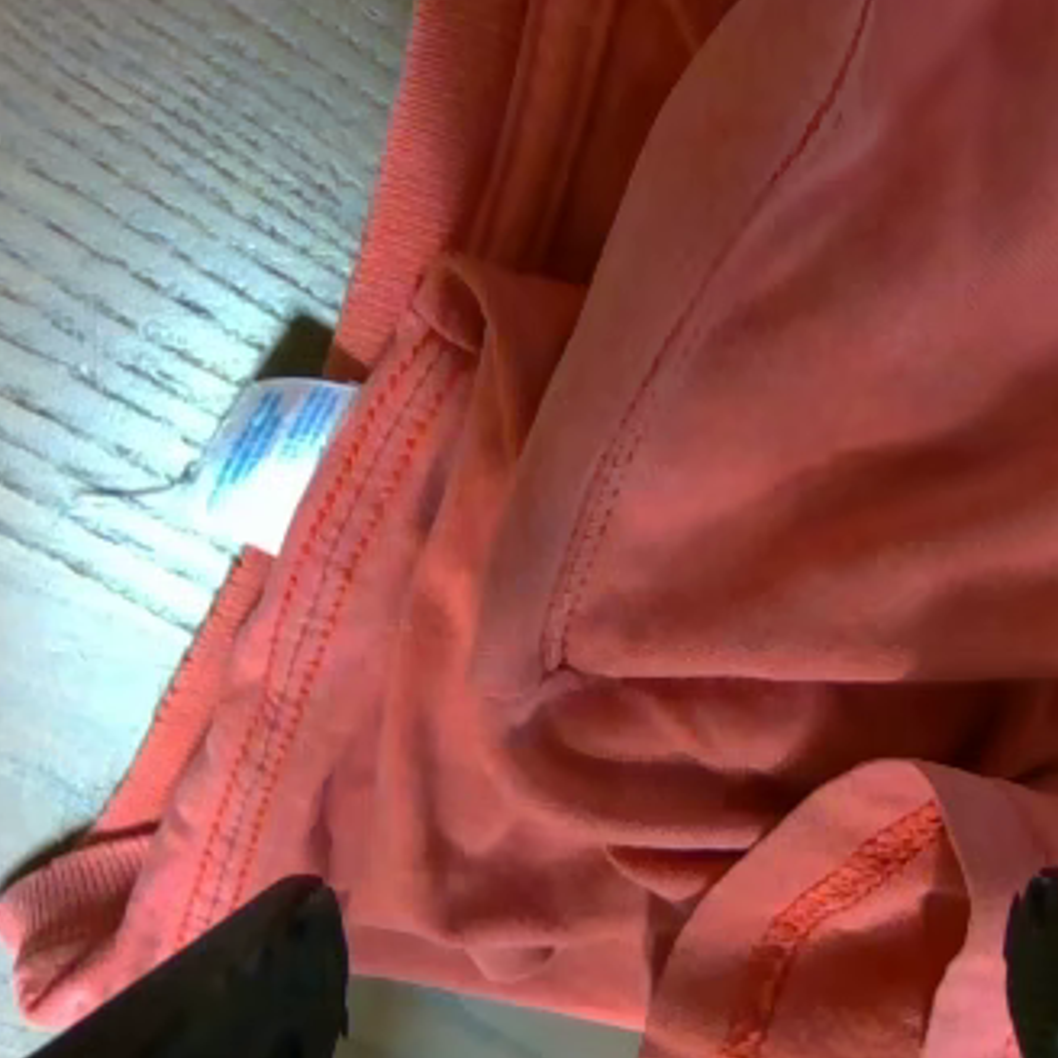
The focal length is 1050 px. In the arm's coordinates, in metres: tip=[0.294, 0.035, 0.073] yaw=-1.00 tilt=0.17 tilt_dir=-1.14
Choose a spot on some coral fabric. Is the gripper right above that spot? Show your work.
Coral fabric: pixel (962, 511)
Going straight down, the gripper lands at: (609, 642)
Error right in the picture ≈ 0.049 m
Error up in the picture ≈ 0.014 m
Picture right, in the arm's axes = (cos(yaw), sin(yaw)) = (cos(-1.00), sin(-1.00)) = (0.540, -0.841)
Picture up, in the arm's axes = (-sin(yaw), cos(yaw)) = (0.841, 0.540)
Move = error right × picture right + error up × picture up = 0.049 × (0.540, -0.841) + 0.014 × (0.841, 0.540) = (0.038, -0.034) m
Goal = tip + move = (0.294, 0.035) + (0.038, -0.034) = (0.332, 0.001) m
Distance to move = √(0.038² + (-0.034)²) = 0.051 m
Lined up (within 0.02 m)? 0.051 ≥ 0.02, so no
